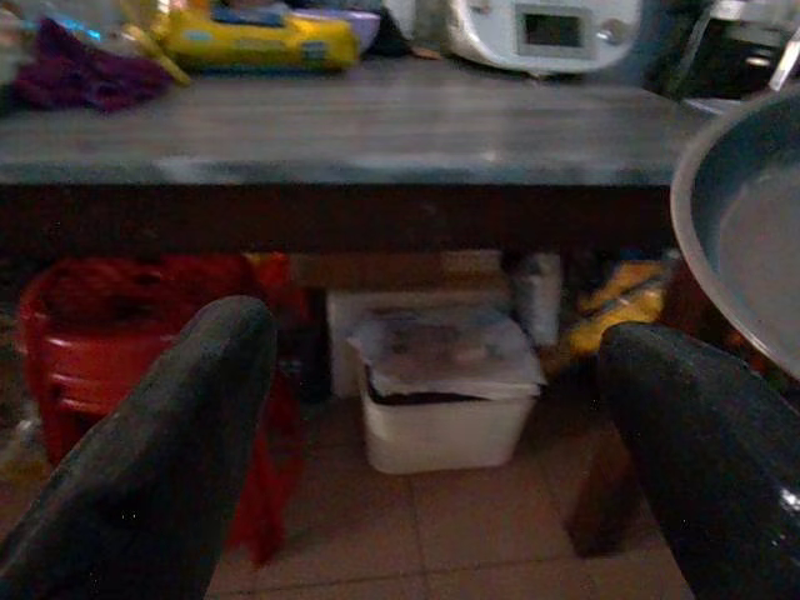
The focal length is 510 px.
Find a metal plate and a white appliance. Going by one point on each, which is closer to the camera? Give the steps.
Metal plate: at (738, 178), depth: about 20.6 cm
White appliance: at (534, 36), depth: about 74.5 cm
Depths: 20.6 < 74.5
Answer: metal plate
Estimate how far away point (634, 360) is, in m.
0.091
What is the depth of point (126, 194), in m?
0.388
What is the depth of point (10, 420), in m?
0.852
